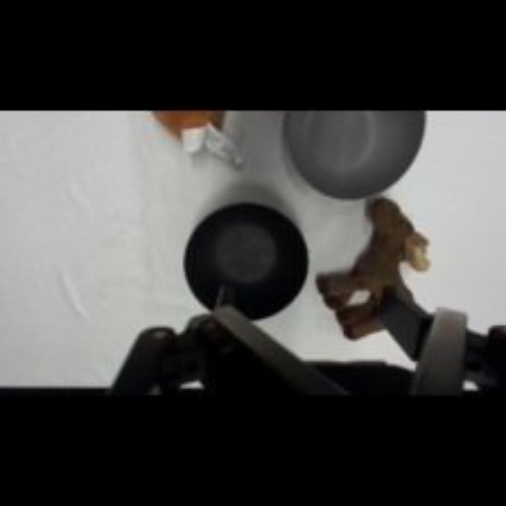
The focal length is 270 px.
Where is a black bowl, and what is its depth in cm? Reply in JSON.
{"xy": [254, 249], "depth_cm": 43.9}
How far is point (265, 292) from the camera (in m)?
0.44
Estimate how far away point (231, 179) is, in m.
0.41
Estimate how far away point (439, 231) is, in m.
0.45
